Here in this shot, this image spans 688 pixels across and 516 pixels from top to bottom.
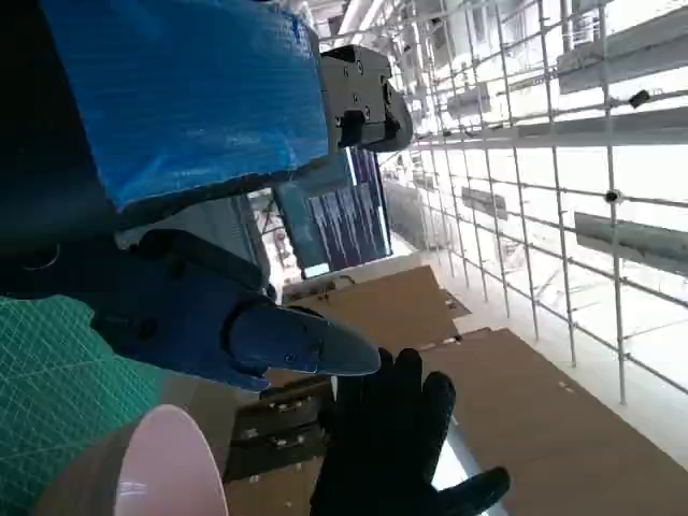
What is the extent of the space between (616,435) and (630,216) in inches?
53.28

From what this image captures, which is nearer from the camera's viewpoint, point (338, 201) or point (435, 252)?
point (338, 201)

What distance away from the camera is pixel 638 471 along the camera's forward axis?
6.408ft

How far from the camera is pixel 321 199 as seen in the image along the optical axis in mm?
1239

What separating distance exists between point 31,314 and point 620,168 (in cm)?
312.4

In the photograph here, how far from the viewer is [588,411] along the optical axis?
238.9cm

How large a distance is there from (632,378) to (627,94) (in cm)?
183.6

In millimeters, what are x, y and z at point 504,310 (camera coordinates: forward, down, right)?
(4234, 500, 1629)

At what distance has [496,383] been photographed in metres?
2.79

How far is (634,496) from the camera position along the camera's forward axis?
1837 millimetres

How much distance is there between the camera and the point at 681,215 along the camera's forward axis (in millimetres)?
2337

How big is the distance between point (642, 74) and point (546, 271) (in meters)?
1.75

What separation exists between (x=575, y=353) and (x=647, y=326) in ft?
1.98

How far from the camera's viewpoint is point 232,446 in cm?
290.4

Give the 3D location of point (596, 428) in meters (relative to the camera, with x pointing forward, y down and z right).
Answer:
(2.252, 0.906, 1.367)

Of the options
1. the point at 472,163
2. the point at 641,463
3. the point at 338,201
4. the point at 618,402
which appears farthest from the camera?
the point at 472,163

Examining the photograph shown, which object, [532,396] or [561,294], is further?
[561,294]

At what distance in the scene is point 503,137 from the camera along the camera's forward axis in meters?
3.71

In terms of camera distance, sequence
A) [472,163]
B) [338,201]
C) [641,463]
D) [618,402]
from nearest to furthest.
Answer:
[338,201] < [641,463] < [618,402] < [472,163]

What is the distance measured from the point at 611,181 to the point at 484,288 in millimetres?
2061

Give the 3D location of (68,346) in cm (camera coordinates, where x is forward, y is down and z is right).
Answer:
(37.8, 7.8, -24.9)

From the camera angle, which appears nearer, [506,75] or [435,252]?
[506,75]

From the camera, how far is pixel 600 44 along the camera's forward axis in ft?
8.29
